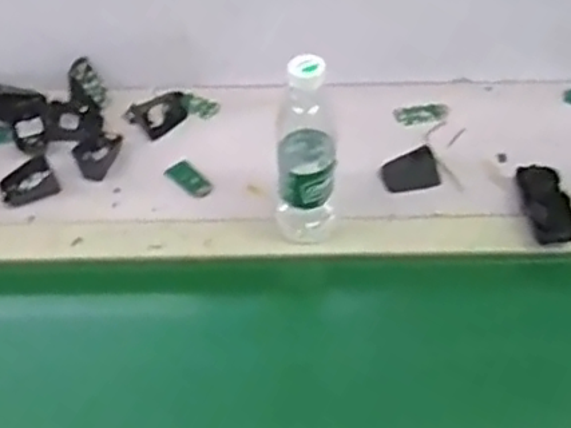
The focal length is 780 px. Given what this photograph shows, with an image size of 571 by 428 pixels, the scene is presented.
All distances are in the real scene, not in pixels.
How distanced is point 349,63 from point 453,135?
0.20 metres

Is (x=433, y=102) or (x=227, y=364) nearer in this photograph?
(x=227, y=364)

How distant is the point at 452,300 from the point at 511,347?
0.251 feet

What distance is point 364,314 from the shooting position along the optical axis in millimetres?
823

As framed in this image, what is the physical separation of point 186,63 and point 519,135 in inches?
18.15

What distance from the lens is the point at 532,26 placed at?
3.439 feet

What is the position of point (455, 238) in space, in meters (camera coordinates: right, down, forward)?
(0.191, 0.028, 0.876)

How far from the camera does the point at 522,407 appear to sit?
793 mm

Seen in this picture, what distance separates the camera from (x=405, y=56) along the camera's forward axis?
42.89 inches

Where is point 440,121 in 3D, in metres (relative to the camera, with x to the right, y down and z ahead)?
(0.201, -0.121, 1.013)

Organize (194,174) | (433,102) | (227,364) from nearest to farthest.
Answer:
(227,364) → (194,174) → (433,102)

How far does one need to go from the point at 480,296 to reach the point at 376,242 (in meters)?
0.13

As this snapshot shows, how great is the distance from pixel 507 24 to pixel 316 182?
0.44 metres

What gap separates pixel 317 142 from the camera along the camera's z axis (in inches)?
31.12

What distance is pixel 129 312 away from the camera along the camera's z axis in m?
0.85

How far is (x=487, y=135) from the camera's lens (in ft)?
3.26

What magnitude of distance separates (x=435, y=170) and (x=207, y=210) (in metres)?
0.28

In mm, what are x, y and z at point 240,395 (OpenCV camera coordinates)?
(-47, 186, 798)

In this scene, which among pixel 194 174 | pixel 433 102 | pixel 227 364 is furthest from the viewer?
pixel 433 102

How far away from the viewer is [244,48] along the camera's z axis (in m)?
1.08

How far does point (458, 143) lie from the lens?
0.98 meters

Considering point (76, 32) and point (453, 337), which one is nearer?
point (453, 337)
